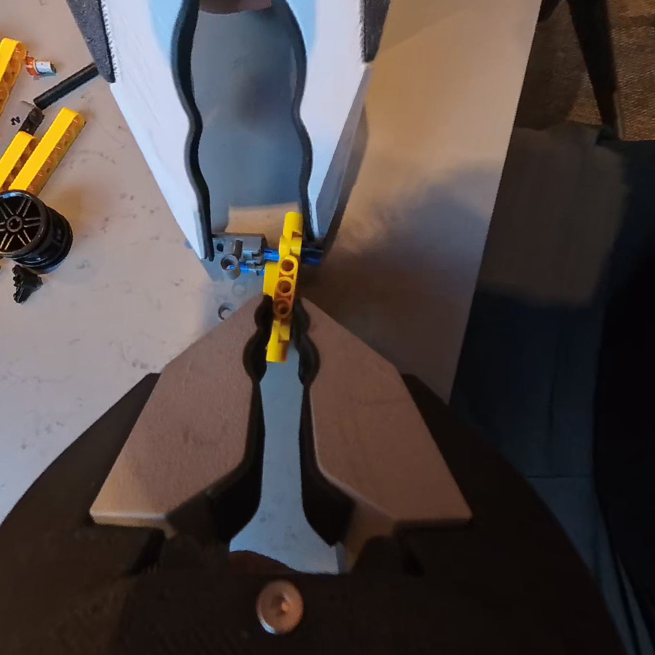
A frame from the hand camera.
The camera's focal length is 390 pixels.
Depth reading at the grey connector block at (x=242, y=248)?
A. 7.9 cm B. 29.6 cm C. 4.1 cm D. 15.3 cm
D. 15.3 cm
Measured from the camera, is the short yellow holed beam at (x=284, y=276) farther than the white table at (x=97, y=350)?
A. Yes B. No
B. No
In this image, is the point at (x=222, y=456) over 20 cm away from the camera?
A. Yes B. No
B. No
